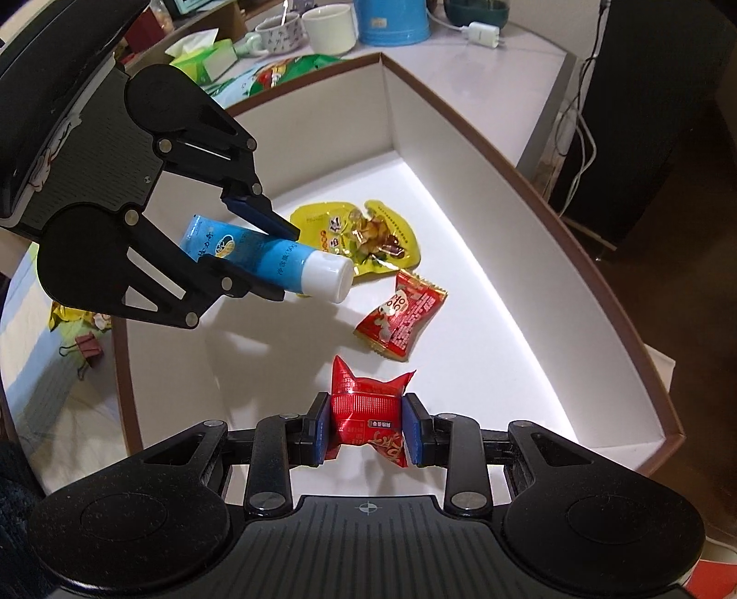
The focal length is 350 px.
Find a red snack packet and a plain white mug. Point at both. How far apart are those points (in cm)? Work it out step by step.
Red snack packet: pixel (390, 327), depth ≈ 24.9 cm
Plain white mug: pixel (328, 26), depth ≈ 39.8 cm
Difference in the image plane ≈ 48.0 cm
Depth difference = 39.8 - 24.9 = 14.9 cm
Distance = sqrt(difference in the image plane^2 + depth difference^2) = sqrt(48.0^2 + 14.9^2) = 50.3 cm
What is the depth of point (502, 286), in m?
0.244
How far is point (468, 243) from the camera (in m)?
0.271
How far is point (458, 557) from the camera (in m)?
0.043
